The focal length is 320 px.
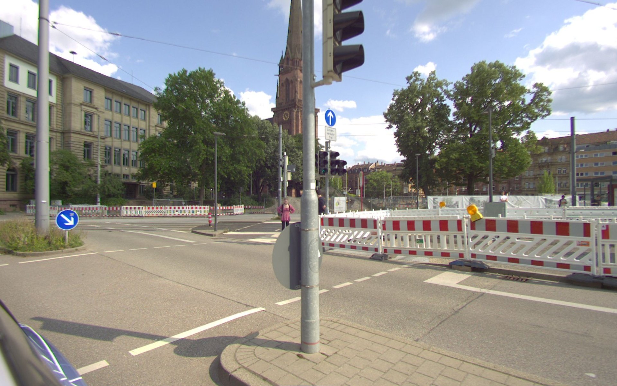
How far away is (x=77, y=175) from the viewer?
41.0 metres

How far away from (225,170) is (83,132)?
2259 cm

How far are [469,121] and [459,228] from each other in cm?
4673

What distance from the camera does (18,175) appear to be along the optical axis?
41.1 meters

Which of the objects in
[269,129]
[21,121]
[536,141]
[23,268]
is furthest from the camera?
[269,129]

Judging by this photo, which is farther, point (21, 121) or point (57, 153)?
point (57, 153)

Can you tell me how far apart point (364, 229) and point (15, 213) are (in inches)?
1939

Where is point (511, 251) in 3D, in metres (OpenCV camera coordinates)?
(6.47, 1.79, 9.99)

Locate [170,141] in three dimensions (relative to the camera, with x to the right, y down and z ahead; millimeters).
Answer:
(-20528, -7608, 49508)

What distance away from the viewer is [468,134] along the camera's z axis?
5065 centimetres

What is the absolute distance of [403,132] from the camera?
4467 cm

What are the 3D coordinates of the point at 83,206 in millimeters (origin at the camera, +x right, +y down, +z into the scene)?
(-27320, 1732, 39711)

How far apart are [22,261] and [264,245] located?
6.88 m

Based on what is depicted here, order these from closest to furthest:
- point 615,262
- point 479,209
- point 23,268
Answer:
point 23,268
point 615,262
point 479,209

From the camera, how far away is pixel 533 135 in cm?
4546

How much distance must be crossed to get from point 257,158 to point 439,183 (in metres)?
30.9

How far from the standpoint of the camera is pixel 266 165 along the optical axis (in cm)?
5741

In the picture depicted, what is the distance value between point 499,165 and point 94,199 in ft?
169

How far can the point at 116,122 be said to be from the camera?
54760 millimetres

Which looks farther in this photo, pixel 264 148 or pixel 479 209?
pixel 264 148

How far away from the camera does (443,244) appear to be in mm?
11470

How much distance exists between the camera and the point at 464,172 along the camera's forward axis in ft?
149

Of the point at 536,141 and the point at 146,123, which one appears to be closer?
the point at 536,141
